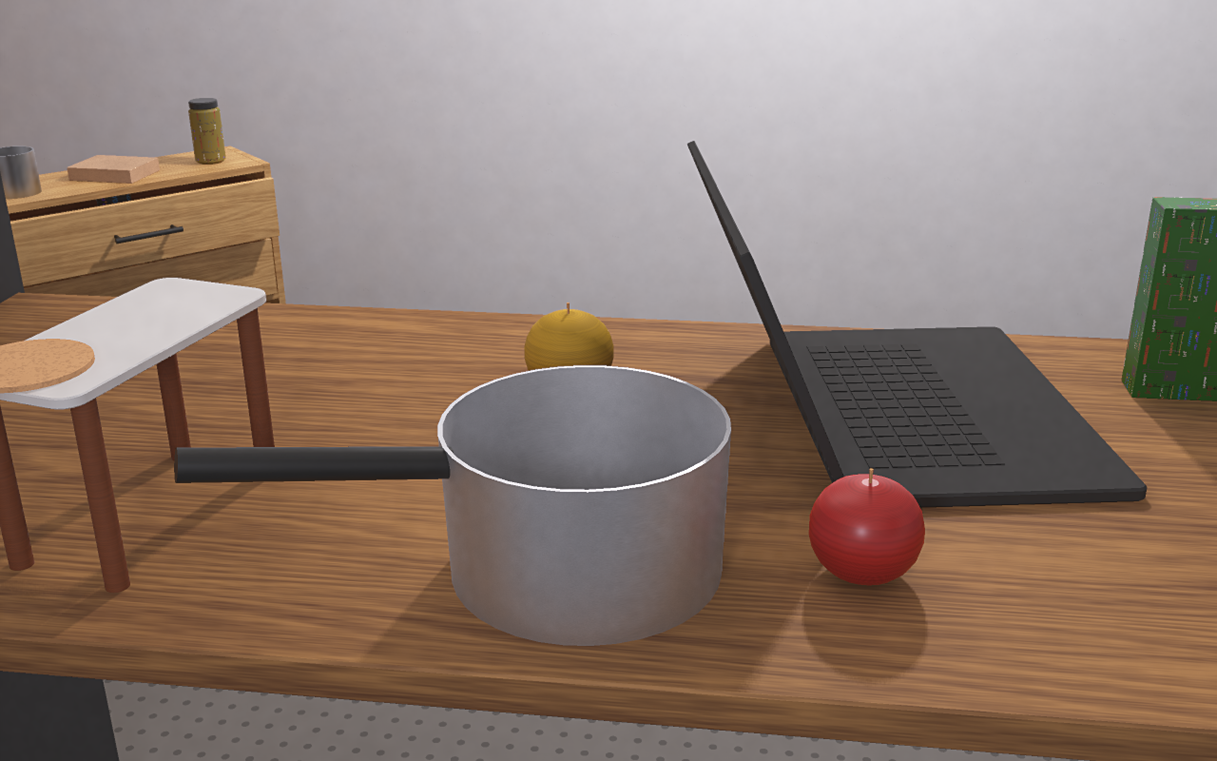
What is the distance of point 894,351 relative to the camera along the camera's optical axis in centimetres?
124.4

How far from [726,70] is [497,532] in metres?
2.84

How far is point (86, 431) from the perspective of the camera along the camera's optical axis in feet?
2.71

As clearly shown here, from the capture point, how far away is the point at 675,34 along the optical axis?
3422mm

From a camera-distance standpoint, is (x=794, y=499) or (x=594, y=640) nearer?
(x=594, y=640)

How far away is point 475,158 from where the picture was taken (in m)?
3.63

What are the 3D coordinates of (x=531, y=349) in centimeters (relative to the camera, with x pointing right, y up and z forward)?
(-7.1, 2.8, 115.3)

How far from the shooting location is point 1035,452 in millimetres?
1040

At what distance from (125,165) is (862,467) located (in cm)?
197.9

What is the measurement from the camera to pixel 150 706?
2131mm

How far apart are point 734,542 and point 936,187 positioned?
9.117 ft

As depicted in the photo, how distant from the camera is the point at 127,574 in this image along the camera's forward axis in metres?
0.88

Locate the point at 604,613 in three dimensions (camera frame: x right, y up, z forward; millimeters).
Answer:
(-3, -149, 805)

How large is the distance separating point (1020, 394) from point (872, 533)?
379 mm

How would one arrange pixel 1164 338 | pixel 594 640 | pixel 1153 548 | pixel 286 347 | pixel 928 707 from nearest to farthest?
pixel 928 707
pixel 594 640
pixel 1153 548
pixel 1164 338
pixel 286 347

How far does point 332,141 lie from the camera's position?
365.7cm

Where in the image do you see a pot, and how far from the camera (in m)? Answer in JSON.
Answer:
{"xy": [551, 536], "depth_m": 0.782}

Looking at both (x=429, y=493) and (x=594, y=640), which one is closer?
(x=594, y=640)
